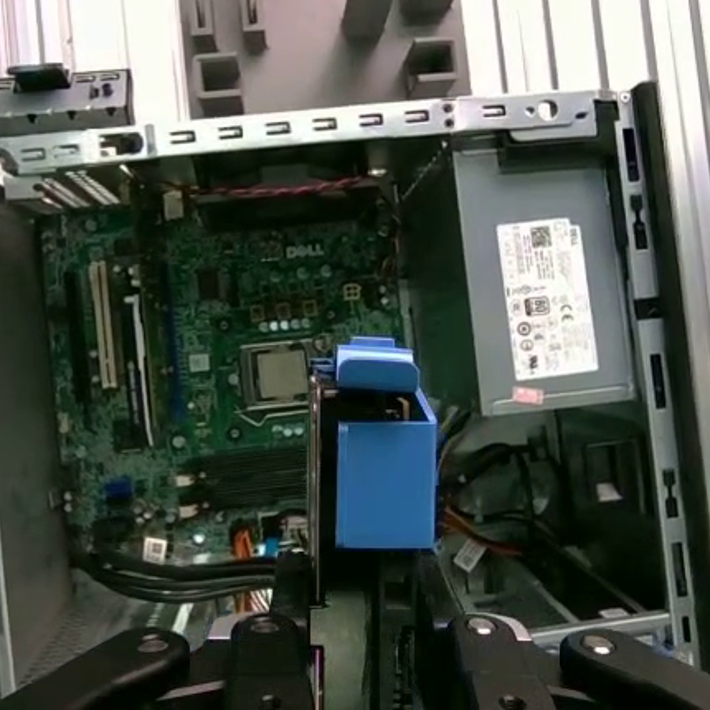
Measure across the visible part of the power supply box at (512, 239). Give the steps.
Real size ≈ 12.8 cm
Edge pixels: (503, 144), (529, 405)
Size in pixels = sqrt((529 - 503)^2 + (405 - 144)^2) = 262 px
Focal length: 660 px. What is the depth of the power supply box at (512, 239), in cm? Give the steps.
Depth = focal length * real size / size in pixels = 660 * 12.8 / 262 = 32.2 cm
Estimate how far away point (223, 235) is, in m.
0.46
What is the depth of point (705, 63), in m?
0.50
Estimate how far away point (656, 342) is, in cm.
31.6
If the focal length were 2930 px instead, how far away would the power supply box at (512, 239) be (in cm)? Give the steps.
Depth = focal length * real size / size in pixels = 2930 * 12.8 / 262 = 143.1 cm
